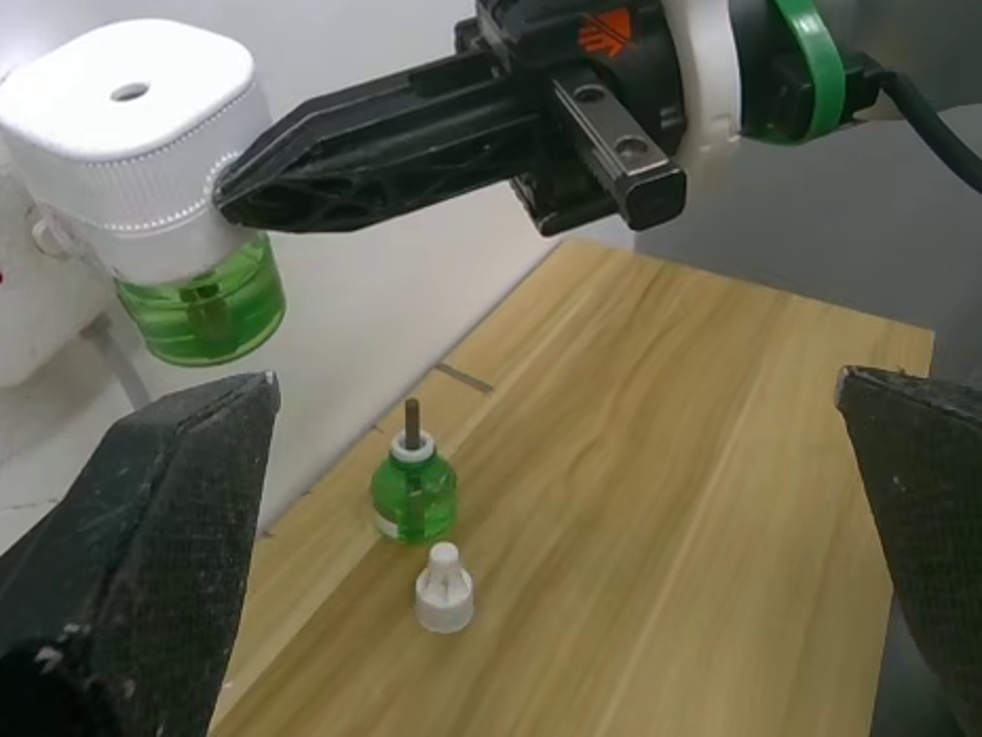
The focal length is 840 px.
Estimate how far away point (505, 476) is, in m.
0.470
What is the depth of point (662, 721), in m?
0.354
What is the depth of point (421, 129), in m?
0.185
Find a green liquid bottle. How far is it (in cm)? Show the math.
Pixel: (201, 294)
Opposite edges: (142, 333), (282, 285)
Size in the image = sqrt((282 - 142)**2 + (333 - 285)**2) = 148 px
Real size ~ 3.7 cm
Depth = focal length * real size / size in the image = 840 * 3.7 / 148 = 21.0 cm
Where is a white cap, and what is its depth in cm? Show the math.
Pixel: (444, 590)
Opposite edges: (414, 588), (474, 588)
Size in the image = 474 - 414 = 60 px
Real size ~ 2.7 cm
Depth = focal length * real size / size in the image = 840 * 2.7 / 60 = 37.8 cm
